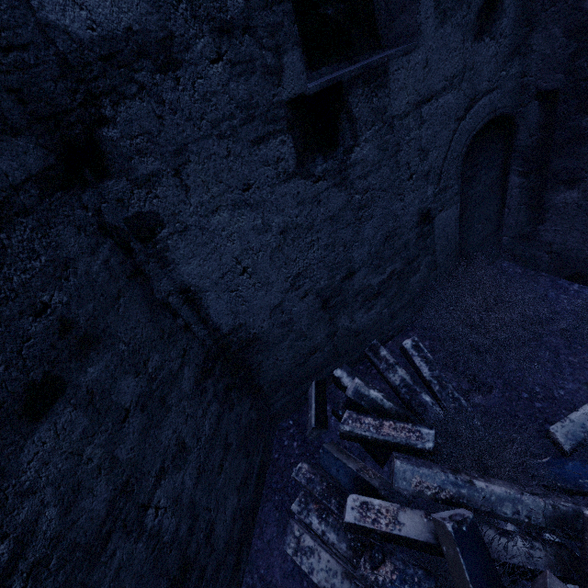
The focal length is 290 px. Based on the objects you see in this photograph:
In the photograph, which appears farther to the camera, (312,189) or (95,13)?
(312,189)

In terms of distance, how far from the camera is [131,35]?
1.48 m

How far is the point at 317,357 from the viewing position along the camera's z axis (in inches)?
124

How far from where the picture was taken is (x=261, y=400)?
300 cm

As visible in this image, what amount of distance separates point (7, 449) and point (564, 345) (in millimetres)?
4237

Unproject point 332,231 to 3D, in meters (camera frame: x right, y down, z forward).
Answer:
(0.33, -0.54, 2.56)

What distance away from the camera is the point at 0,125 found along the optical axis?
126cm

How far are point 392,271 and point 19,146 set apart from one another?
2971mm

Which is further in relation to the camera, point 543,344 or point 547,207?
point 547,207

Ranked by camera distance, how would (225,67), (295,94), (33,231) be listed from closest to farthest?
(33,231)
(225,67)
(295,94)

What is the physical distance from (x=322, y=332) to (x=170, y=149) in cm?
207

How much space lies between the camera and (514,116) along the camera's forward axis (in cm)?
308

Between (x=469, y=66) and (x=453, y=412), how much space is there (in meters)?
3.05

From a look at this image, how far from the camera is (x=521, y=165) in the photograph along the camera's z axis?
3.30 m

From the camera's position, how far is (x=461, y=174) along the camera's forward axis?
120 inches

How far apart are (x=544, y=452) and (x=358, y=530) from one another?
4.89ft

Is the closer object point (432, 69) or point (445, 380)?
point (432, 69)

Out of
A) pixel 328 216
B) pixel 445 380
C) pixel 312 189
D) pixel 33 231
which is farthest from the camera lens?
pixel 445 380

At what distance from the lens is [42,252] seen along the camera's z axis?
134 cm

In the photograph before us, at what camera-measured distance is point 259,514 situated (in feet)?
8.73

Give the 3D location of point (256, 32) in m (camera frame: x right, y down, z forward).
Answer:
(-0.22, -1.53, 1.72)

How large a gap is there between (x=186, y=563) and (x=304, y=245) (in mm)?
2327

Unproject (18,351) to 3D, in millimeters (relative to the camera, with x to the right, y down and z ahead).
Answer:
(-1111, 232, 1188)
